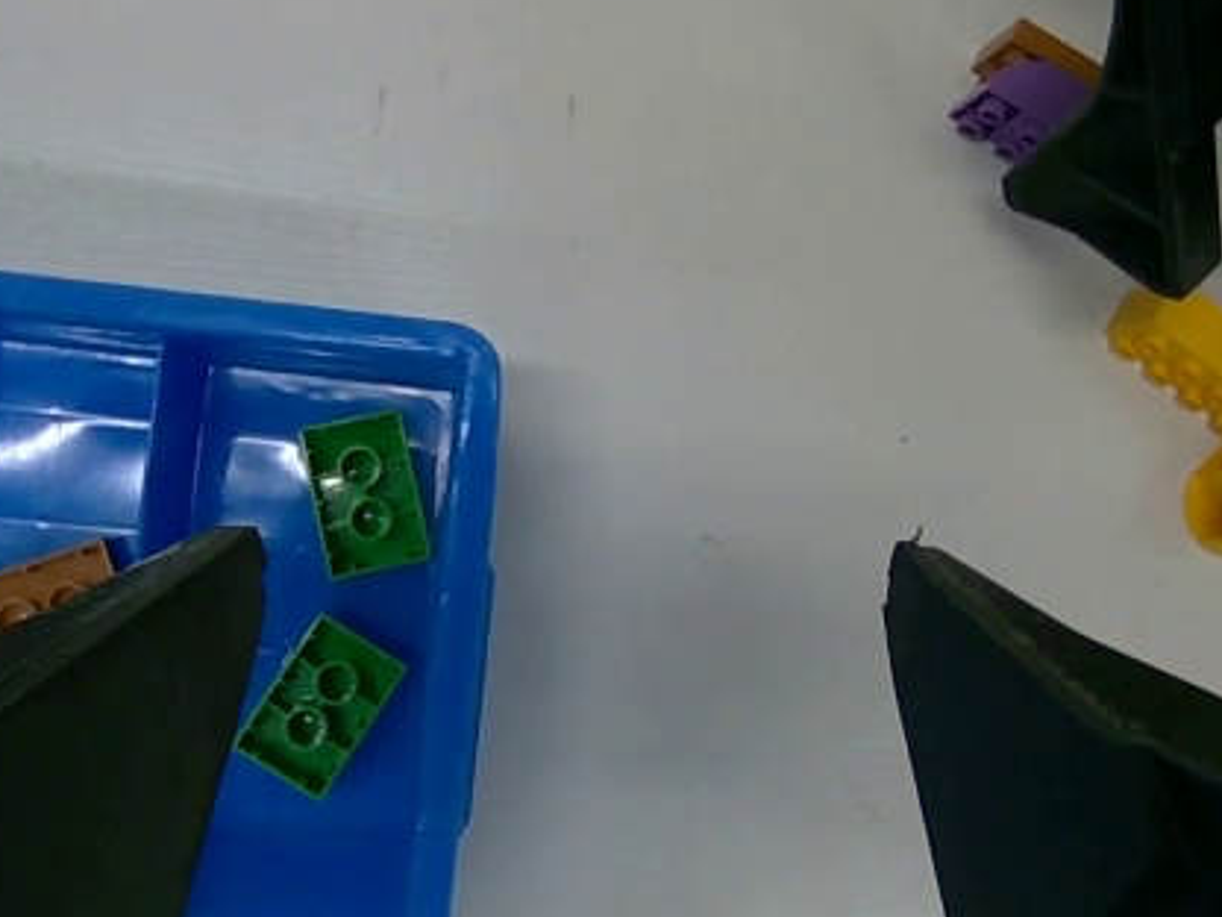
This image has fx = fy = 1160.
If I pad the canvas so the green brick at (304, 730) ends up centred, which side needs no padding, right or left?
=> right
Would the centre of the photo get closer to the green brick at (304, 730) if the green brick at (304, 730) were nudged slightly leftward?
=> no
